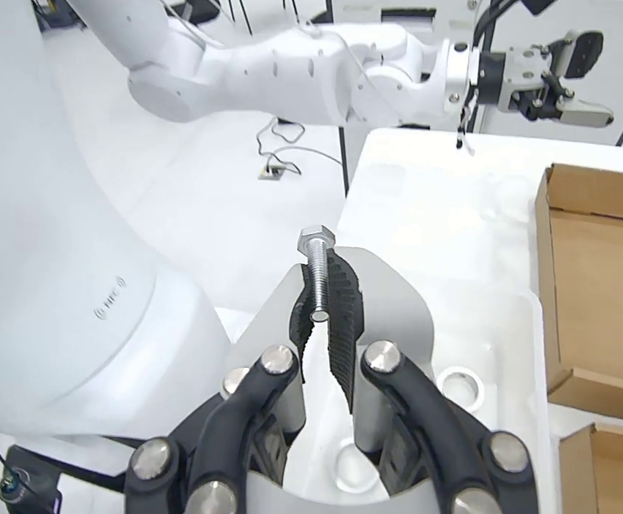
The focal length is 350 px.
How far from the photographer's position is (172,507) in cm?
6.4

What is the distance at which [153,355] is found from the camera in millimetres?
341

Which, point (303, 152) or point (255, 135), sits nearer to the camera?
point (303, 152)

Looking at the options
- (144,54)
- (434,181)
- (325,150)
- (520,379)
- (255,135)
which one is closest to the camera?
(520,379)

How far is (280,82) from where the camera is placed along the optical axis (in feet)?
1.405

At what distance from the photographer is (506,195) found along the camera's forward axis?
50.9 cm

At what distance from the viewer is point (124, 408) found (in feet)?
1.068

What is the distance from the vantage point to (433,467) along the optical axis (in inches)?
2.40

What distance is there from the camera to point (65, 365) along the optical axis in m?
0.290

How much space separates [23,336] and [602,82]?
999mm

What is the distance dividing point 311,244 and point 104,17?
423 mm

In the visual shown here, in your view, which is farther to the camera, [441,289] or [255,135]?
[255,135]

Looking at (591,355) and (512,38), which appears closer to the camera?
(591,355)

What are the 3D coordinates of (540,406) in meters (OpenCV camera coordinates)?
(0.175, 0.117, 0.245)

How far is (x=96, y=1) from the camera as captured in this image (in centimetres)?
37.5

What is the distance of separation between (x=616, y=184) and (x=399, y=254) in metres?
0.325

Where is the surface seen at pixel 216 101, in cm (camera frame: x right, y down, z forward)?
(-13.0, -20.7, 49.5)

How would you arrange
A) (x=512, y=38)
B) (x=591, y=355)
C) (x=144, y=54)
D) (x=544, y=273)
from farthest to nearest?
(x=512, y=38) > (x=144, y=54) > (x=544, y=273) > (x=591, y=355)

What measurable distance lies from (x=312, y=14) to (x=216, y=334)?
10.639 feet

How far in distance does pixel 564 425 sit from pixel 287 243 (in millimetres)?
1181

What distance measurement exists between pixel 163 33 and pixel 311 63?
18.9 centimetres

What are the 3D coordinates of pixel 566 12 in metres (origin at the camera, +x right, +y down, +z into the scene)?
(0.466, -0.456, 0.590)

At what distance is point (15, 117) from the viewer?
0.228 metres
